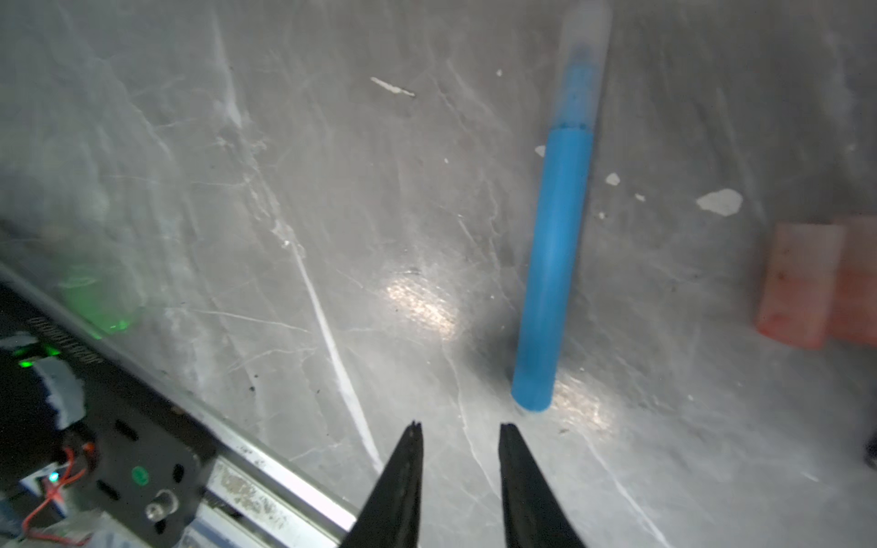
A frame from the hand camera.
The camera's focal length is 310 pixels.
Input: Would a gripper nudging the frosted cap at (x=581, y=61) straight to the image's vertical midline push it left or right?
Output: left
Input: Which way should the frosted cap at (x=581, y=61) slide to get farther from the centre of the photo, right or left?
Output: right
